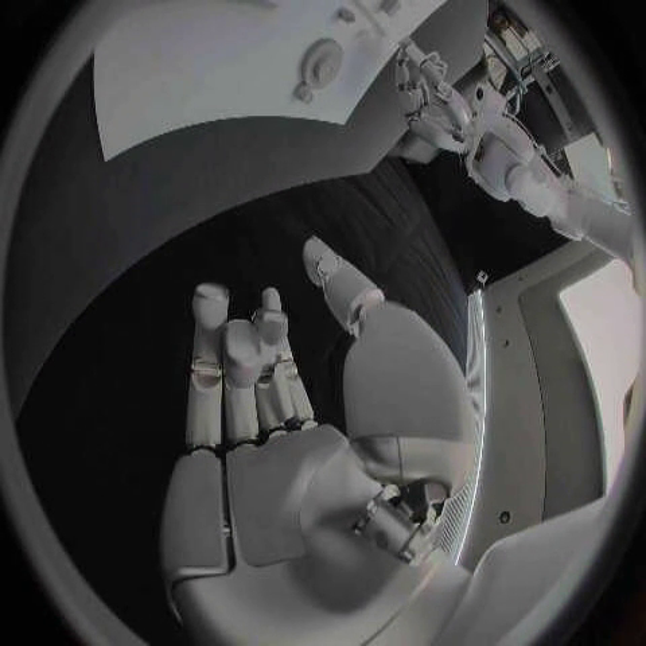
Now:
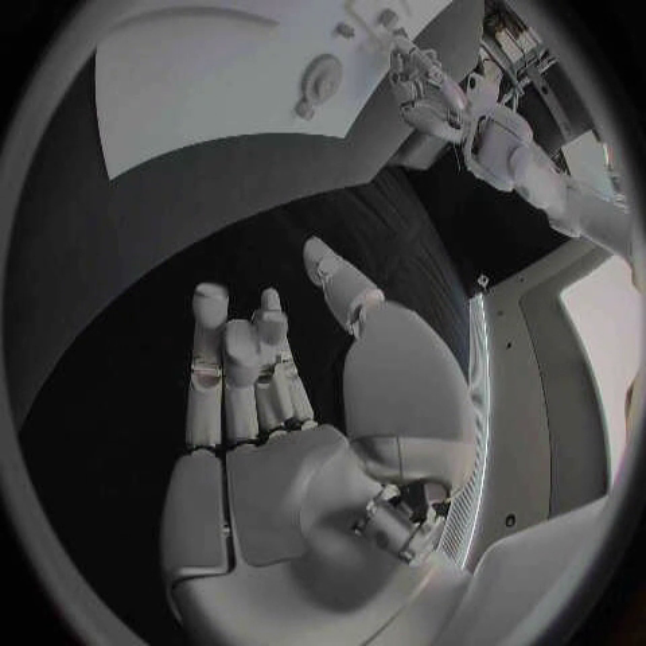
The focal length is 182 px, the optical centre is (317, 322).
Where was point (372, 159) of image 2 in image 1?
[372, 149]
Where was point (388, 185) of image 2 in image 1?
[387, 176]
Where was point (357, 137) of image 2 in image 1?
[357, 125]
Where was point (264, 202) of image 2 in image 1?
[262, 188]
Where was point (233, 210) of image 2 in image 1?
[230, 195]
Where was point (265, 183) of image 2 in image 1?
[263, 168]
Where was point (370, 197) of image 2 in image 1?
[370, 187]
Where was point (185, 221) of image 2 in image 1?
[181, 204]
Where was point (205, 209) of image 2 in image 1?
[202, 192]
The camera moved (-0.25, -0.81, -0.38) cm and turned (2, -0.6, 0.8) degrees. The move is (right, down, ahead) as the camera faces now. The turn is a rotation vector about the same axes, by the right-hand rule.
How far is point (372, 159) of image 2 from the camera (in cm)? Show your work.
Same point in image 1: (372, 149)
Lens distortion: too large to triangulate
Depth by eye ≈ 51.9 cm
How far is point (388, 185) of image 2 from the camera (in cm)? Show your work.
Same point in image 1: (387, 176)
Lens distortion: too large to triangulate
Depth by eye ≈ 209.5 cm
